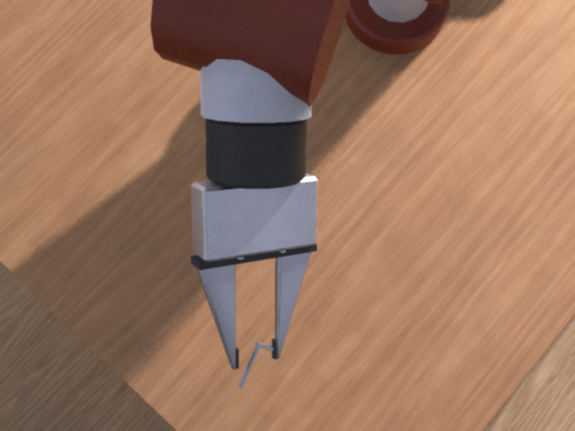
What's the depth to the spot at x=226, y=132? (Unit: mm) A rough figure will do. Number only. 446
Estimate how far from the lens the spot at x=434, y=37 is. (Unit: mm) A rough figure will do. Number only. 854
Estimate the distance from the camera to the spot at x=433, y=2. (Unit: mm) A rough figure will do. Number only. 752
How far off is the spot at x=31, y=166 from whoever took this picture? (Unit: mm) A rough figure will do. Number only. 828
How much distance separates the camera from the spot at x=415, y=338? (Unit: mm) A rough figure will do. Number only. 775
